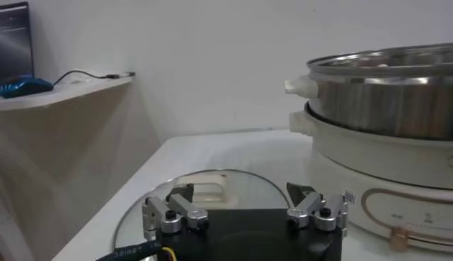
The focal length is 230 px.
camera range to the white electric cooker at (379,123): 26 centimeters
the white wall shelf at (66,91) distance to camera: 50 centimeters
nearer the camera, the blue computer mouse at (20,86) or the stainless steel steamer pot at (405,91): the stainless steel steamer pot
